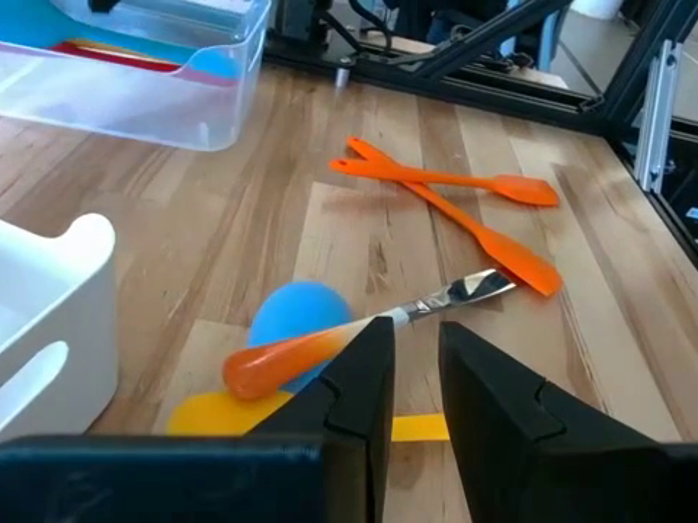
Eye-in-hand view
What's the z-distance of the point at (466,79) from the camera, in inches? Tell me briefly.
The camera is separated from the point at (466,79) by 21.5 inches.

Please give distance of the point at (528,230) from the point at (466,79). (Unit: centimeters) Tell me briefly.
The distance separating the point at (528,230) and the point at (466,79) is roughly 26.5 centimeters.

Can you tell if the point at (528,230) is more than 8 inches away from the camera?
Yep.

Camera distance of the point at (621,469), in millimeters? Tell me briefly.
Looking through the camera, the point at (621,469) is about 38 millimeters away.

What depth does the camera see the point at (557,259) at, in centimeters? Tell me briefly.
From where the picture was taken, the point at (557,259) is about 34.1 centimeters away.

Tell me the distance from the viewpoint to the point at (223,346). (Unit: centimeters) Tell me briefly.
The depth of the point at (223,346) is 23.7 centimeters.

